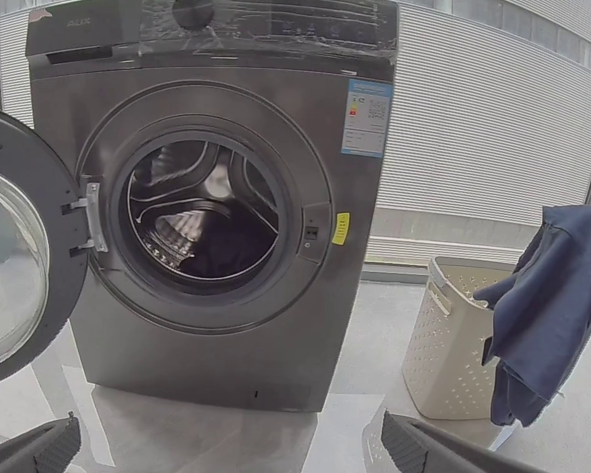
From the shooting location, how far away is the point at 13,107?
1.02 meters

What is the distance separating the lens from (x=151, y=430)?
59.8cm

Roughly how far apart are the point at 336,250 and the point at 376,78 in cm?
27.6

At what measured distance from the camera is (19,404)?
0.54m

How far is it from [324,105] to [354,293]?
1.066 feet

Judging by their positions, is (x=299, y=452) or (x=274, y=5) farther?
(x=299, y=452)

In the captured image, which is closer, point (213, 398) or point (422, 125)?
point (213, 398)

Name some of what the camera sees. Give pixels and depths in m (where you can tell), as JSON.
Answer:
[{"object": "drum", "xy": [198, 207]}, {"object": "blue garment", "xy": [553, 303]}, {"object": "basket", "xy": [450, 335], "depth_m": 0.687}]

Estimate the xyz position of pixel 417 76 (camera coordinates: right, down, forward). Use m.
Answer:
(0.491, -0.617, 1.197)

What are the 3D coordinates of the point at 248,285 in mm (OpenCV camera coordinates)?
(-84, 87, 574)

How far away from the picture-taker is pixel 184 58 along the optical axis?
41.7 cm

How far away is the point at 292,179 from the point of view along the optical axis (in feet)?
1.68

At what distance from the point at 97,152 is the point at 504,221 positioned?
168.9cm

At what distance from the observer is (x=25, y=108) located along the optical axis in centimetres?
103.4

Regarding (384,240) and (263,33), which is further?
(384,240)

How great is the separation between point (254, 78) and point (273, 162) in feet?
0.42

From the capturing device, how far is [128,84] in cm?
42.2

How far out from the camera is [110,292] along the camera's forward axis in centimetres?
55.4
